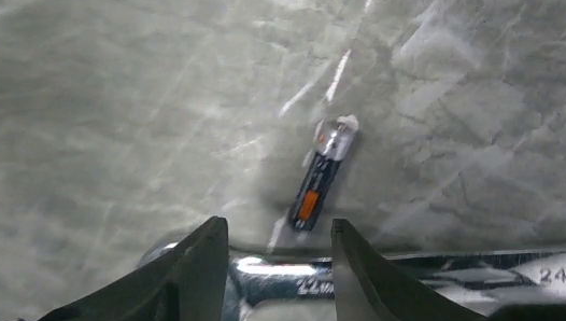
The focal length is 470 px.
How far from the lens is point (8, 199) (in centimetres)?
19.8

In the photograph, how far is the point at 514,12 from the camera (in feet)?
0.425

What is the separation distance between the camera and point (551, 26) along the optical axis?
0.128 meters

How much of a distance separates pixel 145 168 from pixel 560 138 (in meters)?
0.140

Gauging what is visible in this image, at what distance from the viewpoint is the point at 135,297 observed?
8.2cm

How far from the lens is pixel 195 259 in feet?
0.340

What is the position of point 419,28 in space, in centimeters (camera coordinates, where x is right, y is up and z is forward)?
(4.0, 3.9, 13.7)

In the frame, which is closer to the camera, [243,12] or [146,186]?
[243,12]

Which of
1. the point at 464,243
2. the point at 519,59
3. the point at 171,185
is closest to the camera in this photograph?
the point at 519,59

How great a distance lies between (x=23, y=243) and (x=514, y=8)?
20.9 centimetres

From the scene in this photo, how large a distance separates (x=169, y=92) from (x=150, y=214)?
1.97 inches

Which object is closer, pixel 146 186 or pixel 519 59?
pixel 519 59

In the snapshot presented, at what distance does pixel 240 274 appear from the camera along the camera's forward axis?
0.569 ft

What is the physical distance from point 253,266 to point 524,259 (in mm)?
93

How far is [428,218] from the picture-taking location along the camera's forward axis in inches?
6.08

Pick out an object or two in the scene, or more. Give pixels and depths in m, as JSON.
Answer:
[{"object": "wrench", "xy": [476, 271], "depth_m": 0.153}, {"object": "battery", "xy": [319, 181], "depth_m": 0.152}]

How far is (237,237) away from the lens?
0.575 ft

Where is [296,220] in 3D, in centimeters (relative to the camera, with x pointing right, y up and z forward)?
(0.5, -2.1, 16.3)
